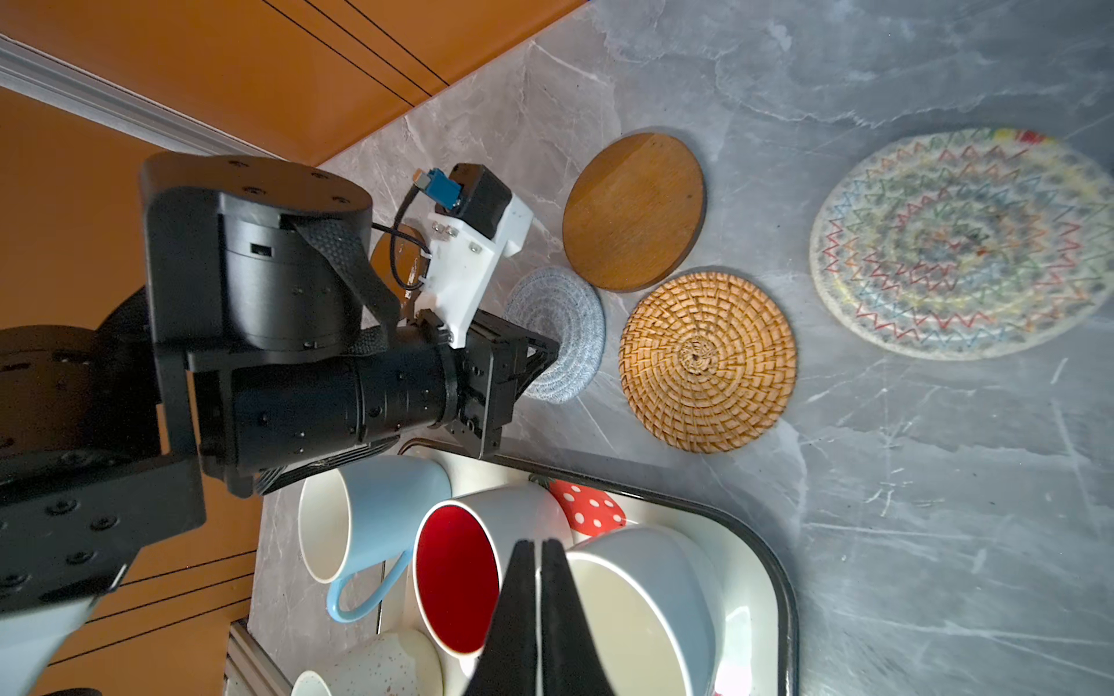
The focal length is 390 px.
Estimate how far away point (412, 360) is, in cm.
20.7
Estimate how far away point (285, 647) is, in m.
0.535
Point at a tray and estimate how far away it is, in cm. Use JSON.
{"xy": [760, 605], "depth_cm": 20.8}
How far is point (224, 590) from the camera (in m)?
0.647
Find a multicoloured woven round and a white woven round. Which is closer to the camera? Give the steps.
Multicoloured woven round: pixel (961, 252), depth ≈ 18.4 cm
White woven round: pixel (554, 305), depth ≈ 32.8 cm
Depths: 18.4 < 32.8
Closer: multicoloured woven round
